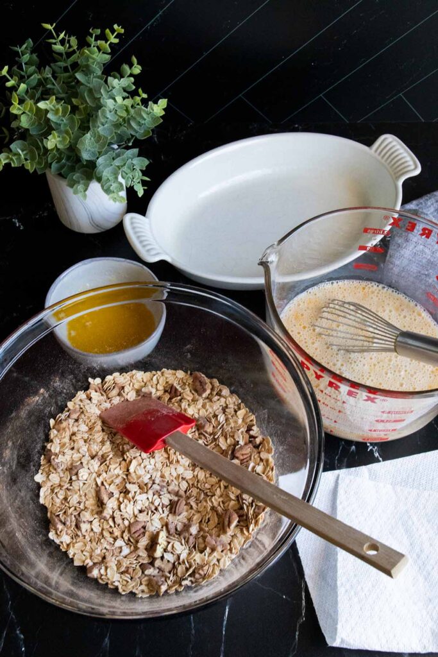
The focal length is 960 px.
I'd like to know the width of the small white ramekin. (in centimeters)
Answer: Roughly 11.5 centimeters.
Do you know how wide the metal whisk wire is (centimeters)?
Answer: Roughly 4.5 centimeters.
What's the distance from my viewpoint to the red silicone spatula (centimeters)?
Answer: Roughly 87.6 centimeters.
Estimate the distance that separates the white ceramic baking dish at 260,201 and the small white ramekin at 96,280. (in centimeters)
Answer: Roughly 22.1 centimeters.
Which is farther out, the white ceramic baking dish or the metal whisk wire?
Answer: The white ceramic baking dish.
